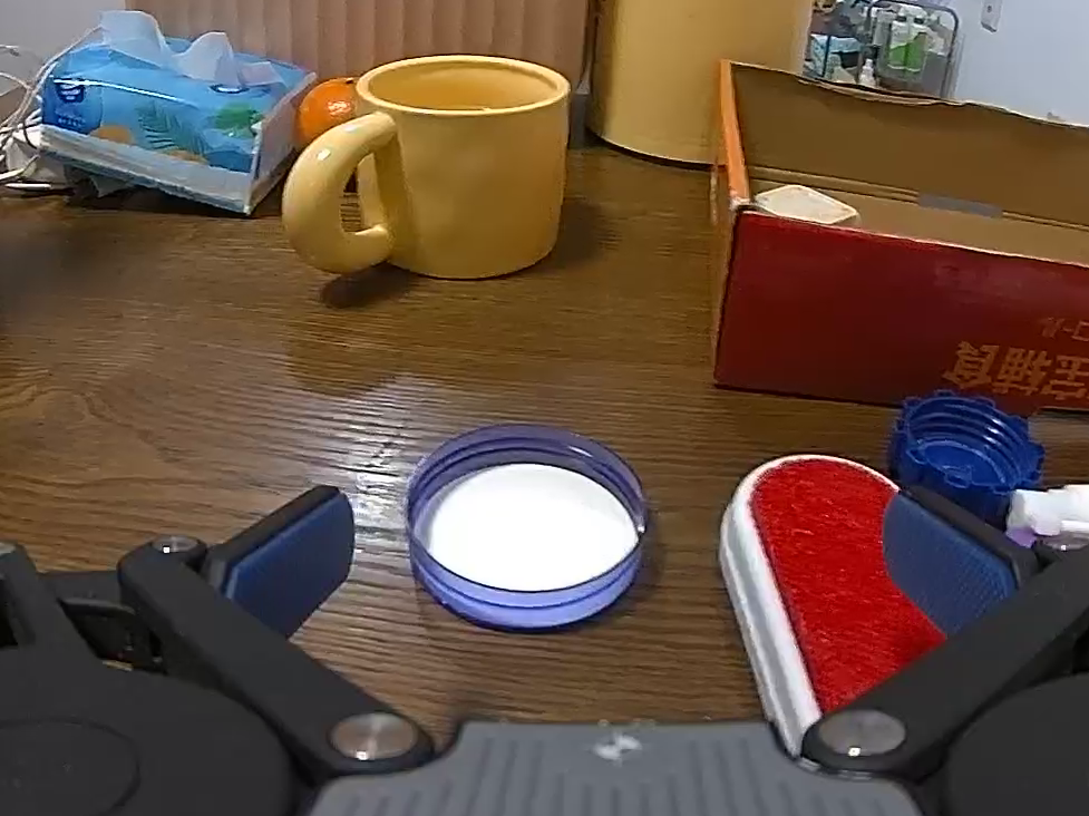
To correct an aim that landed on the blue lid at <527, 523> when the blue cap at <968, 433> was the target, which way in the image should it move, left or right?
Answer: right
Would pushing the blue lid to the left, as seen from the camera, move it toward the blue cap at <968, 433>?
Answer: no
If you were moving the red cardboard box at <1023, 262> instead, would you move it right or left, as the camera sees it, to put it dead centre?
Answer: left
